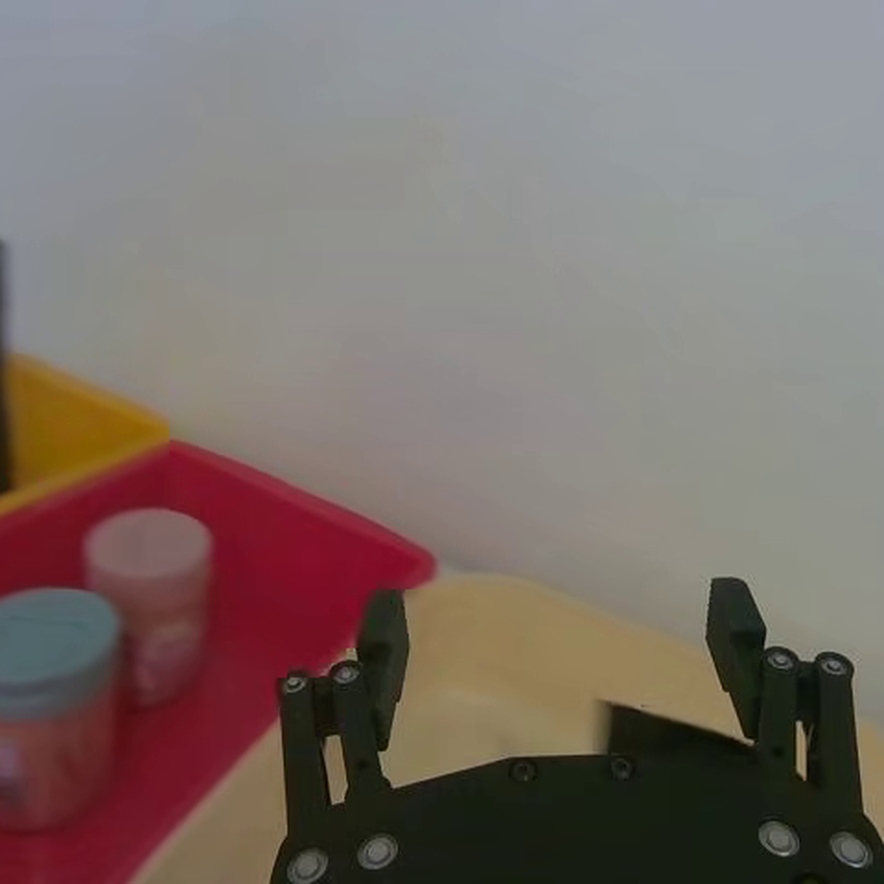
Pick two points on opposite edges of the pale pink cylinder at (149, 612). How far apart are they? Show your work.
Actual span ≈ 9.0 cm
Edges: (149, 509), (149, 704)
Span in pixels = 704 - 509 = 195 px
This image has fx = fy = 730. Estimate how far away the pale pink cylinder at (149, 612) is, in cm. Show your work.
Distance = focal length * actual span / span in pixels = 730 * 9.0 / 195 = 33.7 cm
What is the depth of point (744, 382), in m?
0.397
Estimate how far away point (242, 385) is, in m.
0.515
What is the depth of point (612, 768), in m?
0.110
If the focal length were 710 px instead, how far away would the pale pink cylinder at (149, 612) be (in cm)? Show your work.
Distance = focal length * actual span / span in pixels = 710 * 9.0 / 195 = 32.8 cm
